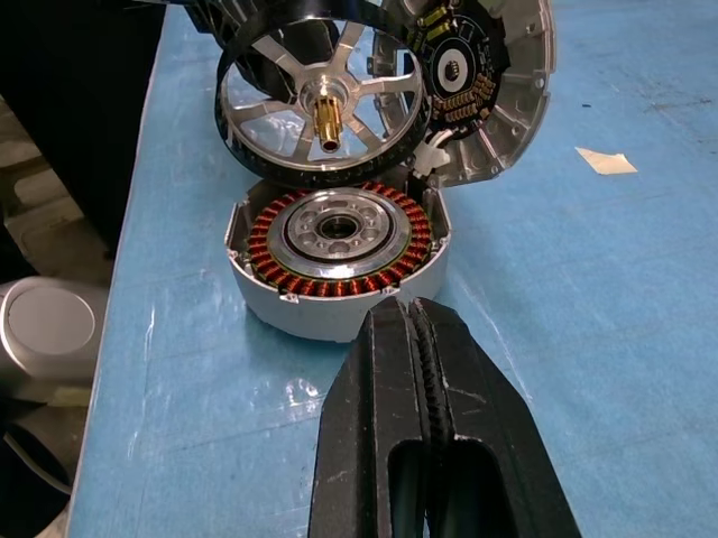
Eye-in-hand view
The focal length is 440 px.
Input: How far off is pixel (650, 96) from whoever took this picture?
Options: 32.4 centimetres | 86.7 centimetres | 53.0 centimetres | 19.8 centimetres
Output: 32.4 centimetres
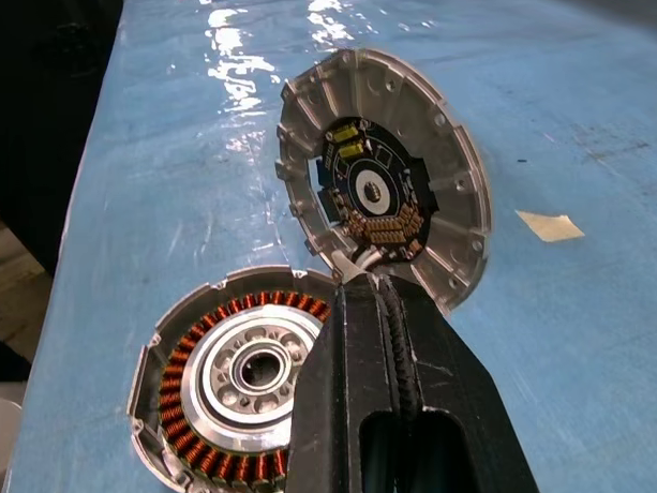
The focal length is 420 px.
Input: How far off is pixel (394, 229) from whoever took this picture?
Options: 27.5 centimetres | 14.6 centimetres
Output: 14.6 centimetres
